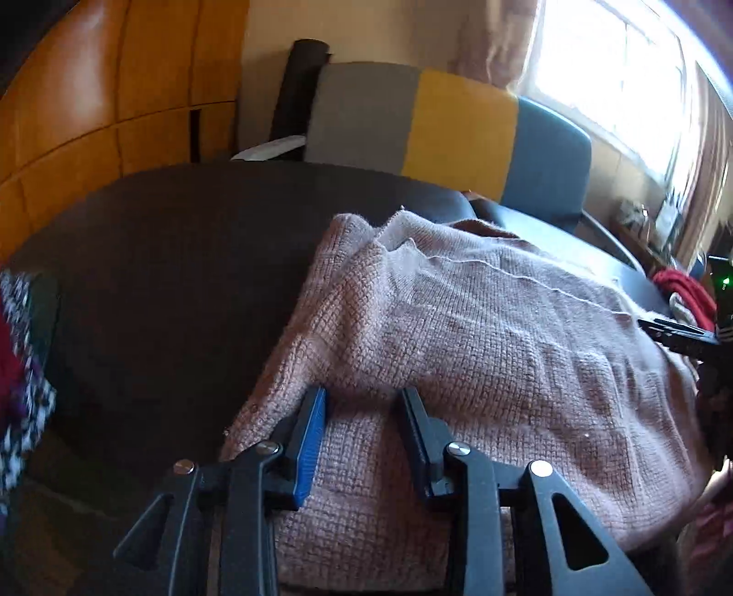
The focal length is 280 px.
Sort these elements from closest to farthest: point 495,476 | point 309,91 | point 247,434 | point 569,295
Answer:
point 495,476 → point 247,434 → point 569,295 → point 309,91

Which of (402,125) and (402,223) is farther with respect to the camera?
(402,125)

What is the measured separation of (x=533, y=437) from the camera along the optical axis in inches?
4.34

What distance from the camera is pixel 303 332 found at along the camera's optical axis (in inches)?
4.76

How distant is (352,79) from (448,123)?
36.2 cm

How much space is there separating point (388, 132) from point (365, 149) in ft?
0.33

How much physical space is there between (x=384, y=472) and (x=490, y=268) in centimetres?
17.2

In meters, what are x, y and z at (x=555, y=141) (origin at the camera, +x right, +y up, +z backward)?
(0.780, 0.711, -0.762)

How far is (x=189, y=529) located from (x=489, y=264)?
0.775 ft

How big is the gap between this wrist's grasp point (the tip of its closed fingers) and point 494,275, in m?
0.14

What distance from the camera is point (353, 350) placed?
12.5 cm

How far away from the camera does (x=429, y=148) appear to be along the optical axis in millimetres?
832

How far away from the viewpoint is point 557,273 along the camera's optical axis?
8.58 inches

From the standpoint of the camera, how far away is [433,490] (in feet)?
0.21

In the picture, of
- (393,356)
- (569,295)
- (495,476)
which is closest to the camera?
(495,476)

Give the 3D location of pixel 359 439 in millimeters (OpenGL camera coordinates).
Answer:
(-1, -49, -108)

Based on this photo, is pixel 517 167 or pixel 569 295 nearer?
pixel 569 295

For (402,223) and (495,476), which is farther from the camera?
(402,223)

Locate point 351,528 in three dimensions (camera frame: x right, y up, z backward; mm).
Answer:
(-4, -74, -80)

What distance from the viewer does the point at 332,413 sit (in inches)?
4.58

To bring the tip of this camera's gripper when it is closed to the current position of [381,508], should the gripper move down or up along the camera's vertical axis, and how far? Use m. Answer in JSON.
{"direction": "down", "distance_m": 0.034}

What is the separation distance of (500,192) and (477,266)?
94.1 centimetres

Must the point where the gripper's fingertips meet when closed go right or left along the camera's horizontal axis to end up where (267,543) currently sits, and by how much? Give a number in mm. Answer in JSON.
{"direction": "left", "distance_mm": 20}

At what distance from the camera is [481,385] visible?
12.5cm

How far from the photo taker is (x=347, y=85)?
696mm

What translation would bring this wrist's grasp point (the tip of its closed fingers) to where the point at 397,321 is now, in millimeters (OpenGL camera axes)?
(19, 33, -15)

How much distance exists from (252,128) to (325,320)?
118.7cm
